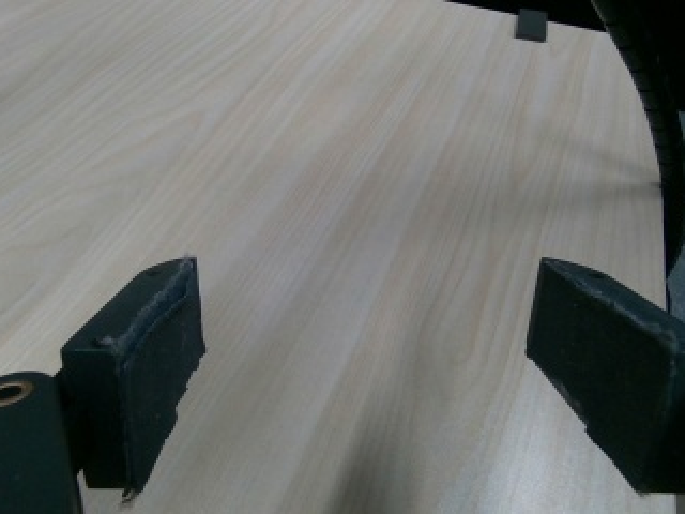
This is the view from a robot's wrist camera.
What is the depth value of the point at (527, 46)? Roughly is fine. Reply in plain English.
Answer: That's 13 inches.
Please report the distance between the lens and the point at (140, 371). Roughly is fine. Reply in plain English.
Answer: It's roughly 3 inches from the lens.
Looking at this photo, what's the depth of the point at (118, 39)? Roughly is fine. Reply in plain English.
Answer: 12 inches or so.
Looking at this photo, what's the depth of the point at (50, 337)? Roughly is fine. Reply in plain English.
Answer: Around 6 inches.
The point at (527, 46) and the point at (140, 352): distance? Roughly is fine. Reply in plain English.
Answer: My estimate is 13 inches.
